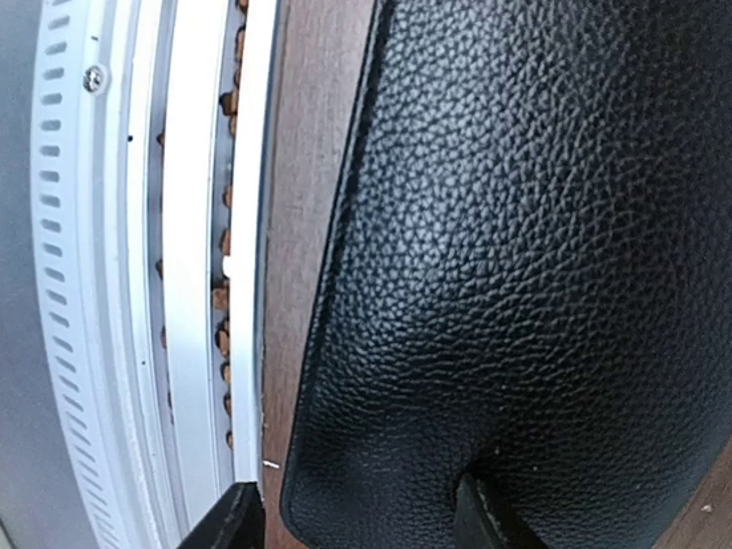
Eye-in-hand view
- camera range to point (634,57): 7.5 centimetres.
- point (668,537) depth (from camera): 10.9 centimetres.
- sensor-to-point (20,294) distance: 18.7 centimetres.
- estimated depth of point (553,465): 10.1 centimetres.
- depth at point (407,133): 9.4 centimetres.
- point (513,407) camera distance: 10.1 centimetres.
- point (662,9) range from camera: 6.9 centimetres.
